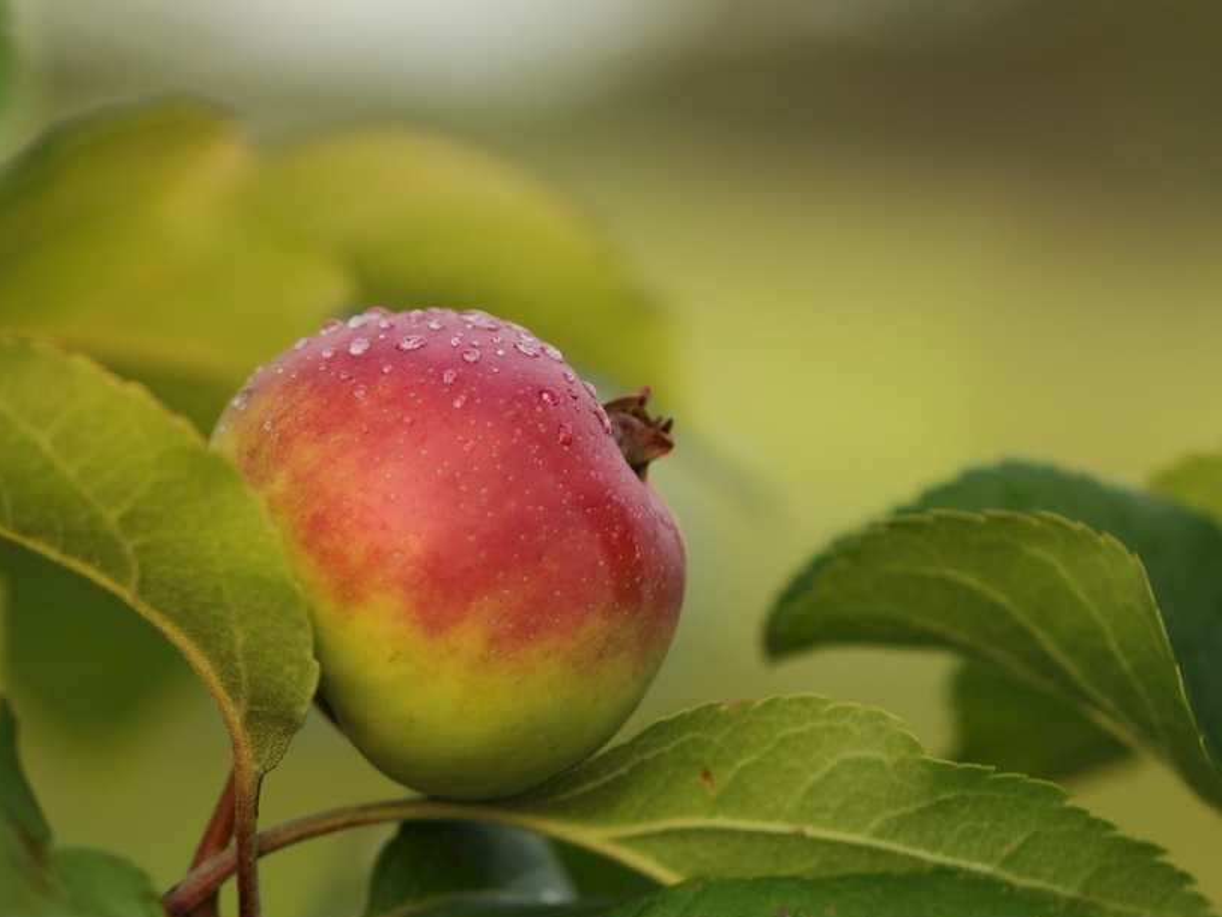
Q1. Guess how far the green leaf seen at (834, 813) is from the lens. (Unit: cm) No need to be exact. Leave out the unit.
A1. 20

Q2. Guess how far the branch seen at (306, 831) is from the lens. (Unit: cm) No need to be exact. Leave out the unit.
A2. 20

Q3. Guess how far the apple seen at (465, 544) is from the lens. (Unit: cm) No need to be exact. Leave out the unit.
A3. 19

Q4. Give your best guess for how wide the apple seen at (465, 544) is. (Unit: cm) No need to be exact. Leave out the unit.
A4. 5

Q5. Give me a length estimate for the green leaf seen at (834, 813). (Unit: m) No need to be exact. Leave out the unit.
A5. 0.08

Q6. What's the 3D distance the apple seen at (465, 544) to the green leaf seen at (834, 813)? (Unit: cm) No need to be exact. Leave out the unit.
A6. 5

